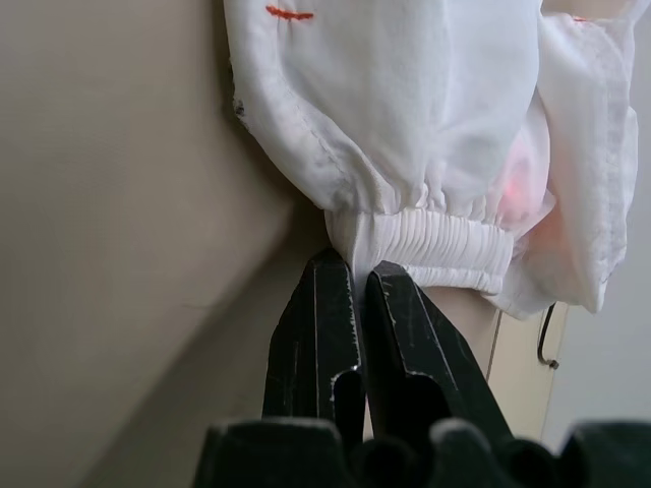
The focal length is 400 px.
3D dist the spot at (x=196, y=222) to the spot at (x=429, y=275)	6.4 cm
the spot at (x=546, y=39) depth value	12.3 cm
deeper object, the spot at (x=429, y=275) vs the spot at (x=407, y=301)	The spot at (x=429, y=275)
